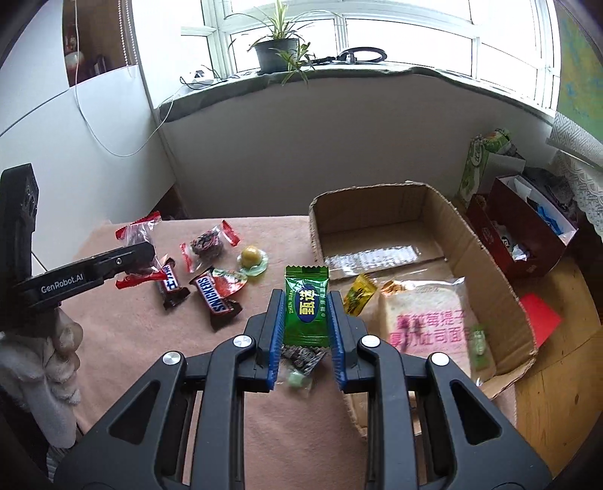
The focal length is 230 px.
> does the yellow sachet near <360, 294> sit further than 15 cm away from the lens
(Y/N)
Y
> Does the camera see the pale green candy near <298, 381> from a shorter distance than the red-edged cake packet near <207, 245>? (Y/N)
Y
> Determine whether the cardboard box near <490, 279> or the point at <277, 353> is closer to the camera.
The point at <277, 353>
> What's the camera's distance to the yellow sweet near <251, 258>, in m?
About 0.288 m
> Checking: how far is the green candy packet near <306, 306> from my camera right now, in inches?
About 4.7 in
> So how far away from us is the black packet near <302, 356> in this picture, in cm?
About 19.6 cm
